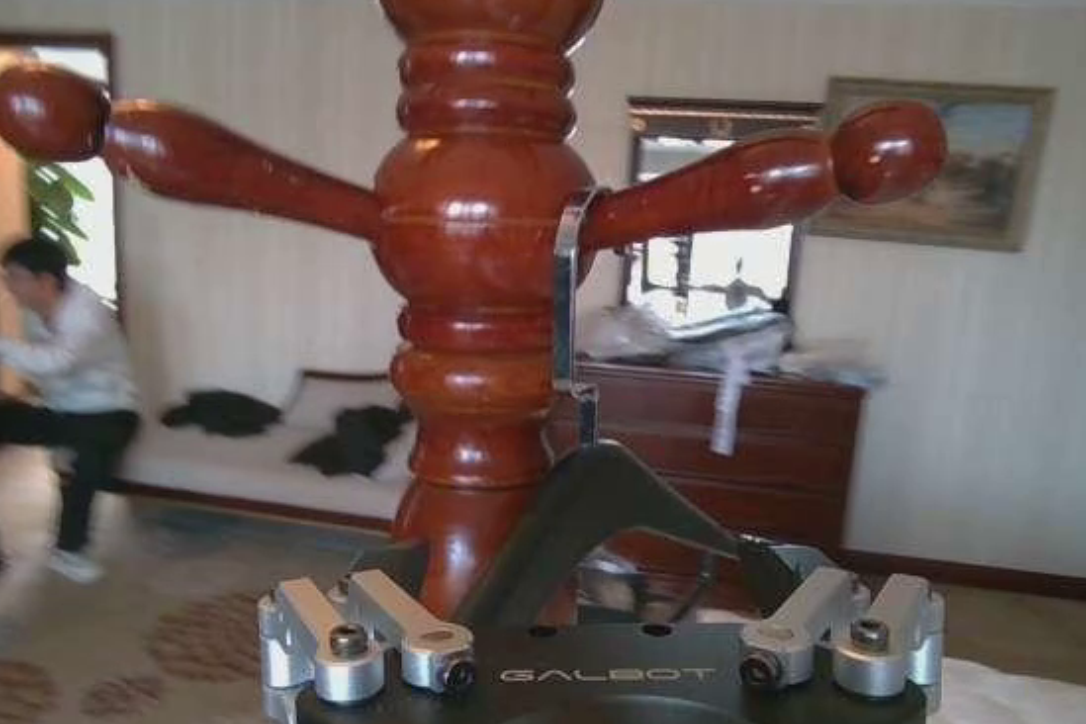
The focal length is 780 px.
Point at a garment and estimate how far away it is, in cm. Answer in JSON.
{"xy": [74, 357], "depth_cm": 281.4}
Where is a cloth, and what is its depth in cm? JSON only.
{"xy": [218, 412], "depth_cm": 349.8}
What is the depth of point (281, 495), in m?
2.943
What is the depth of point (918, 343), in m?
3.170
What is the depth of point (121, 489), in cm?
308.0
